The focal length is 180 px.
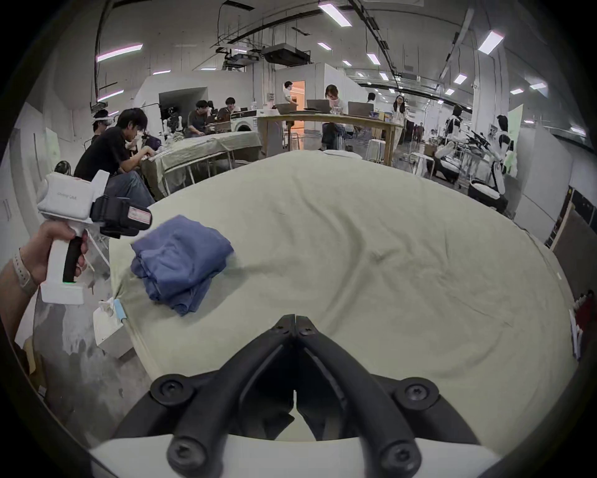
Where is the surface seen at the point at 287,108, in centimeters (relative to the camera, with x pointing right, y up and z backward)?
(-15.2, 173.5, -194.4)

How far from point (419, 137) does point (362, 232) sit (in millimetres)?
7522

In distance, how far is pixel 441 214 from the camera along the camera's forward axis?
17.64 inches

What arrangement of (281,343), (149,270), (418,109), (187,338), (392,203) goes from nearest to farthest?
(281,343)
(187,338)
(149,270)
(392,203)
(418,109)

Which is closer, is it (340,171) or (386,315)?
(386,315)

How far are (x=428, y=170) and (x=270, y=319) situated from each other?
12.313 feet

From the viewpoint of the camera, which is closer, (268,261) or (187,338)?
(187,338)

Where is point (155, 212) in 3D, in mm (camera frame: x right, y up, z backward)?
(-459, 86, -443)

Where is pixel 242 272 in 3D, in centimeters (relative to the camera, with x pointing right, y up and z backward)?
(-8.9, -5.3, -27.3)

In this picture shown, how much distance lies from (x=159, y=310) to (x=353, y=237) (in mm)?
372

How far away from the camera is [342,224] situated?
0.38 metres

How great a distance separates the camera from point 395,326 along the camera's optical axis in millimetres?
198

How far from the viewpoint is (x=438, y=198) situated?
551 mm

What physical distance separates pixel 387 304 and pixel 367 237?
0.16m

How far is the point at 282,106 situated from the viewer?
6.427ft

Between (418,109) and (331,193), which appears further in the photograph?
(418,109)

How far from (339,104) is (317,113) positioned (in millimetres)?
761

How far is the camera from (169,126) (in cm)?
328.1

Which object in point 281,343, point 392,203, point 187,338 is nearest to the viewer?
point 281,343

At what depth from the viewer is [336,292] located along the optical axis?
246mm

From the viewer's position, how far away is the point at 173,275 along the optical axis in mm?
203

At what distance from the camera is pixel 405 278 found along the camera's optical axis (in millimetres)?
262

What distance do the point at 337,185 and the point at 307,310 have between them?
1.497 feet
